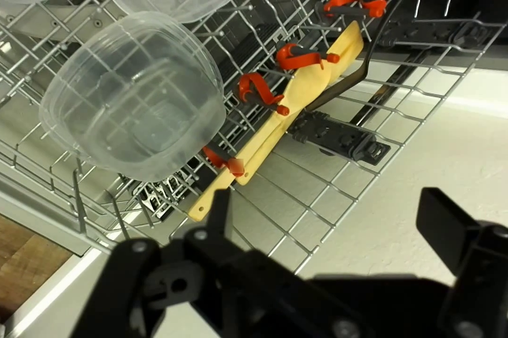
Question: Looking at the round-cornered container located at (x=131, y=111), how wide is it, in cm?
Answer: 16.6 cm

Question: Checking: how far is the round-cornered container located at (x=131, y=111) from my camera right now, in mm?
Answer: 337 mm

